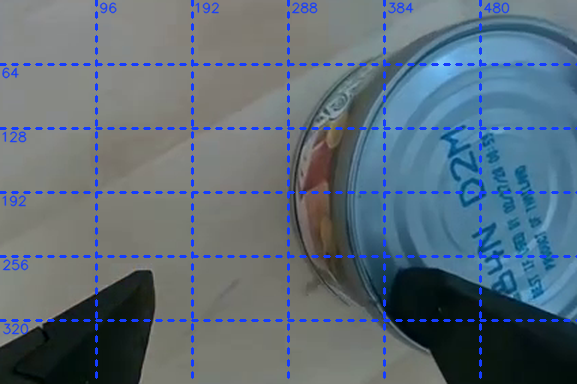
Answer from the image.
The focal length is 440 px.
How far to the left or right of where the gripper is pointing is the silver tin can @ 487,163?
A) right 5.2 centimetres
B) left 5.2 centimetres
A)
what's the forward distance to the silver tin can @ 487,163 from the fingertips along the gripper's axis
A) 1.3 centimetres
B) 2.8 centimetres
A)
